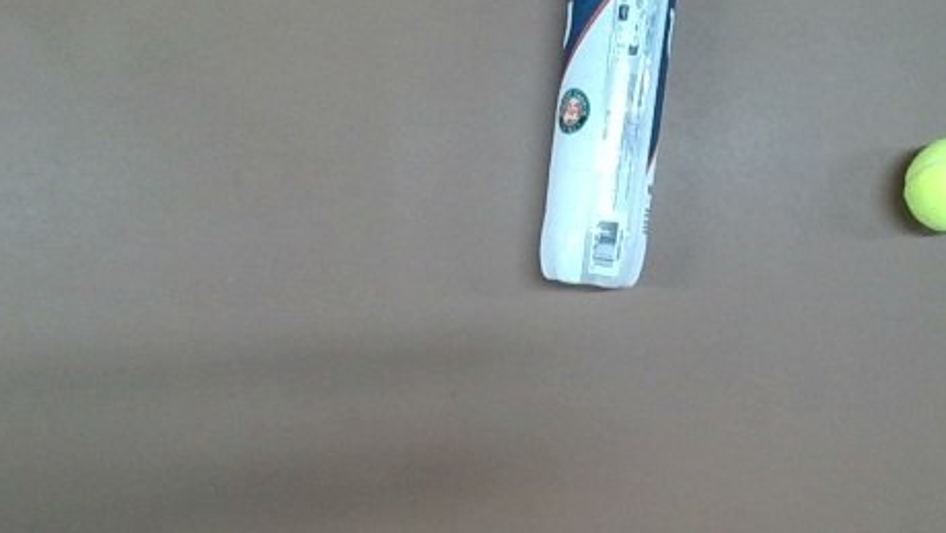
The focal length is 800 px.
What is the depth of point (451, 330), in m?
0.626
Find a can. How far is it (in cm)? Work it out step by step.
Position in the image: (622, 1)
Edge pixels: (556, 117), (658, 129)
Apparent size = √((658 − 556)² + (129 − 117)²) = 103 px
Physical size ≈ 7.1 cm
Depth = focal length × physical size / apparent size = 800 × 7.1 / 103 = 55.1 cm
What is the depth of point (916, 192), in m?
0.560
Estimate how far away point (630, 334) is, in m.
0.622
